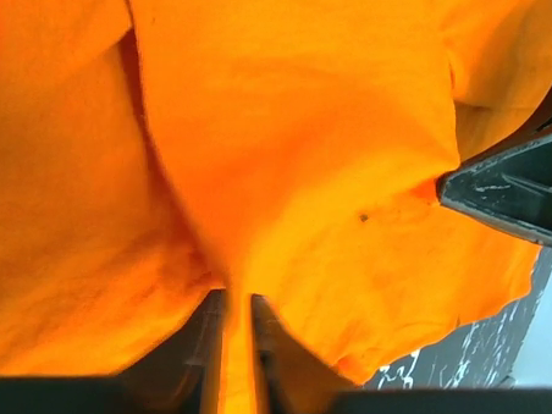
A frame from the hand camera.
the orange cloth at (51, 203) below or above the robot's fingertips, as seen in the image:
Above.
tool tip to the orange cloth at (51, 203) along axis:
0.4 in.
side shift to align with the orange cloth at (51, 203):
Left by 2.0 in.
